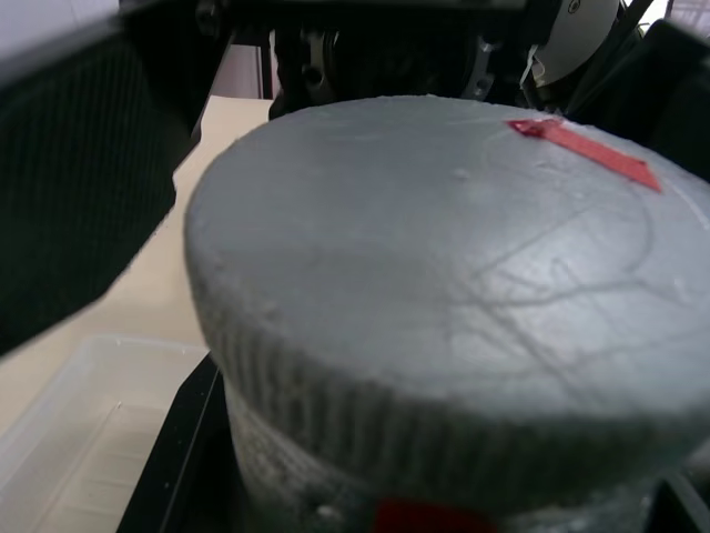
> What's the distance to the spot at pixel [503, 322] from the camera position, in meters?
0.049
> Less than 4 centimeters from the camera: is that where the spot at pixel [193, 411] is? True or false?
False.
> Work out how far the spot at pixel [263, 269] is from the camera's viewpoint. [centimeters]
5.2
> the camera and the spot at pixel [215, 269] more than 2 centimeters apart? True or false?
True.
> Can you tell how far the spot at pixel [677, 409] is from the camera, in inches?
1.7
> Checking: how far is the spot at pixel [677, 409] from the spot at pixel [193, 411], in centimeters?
6.1
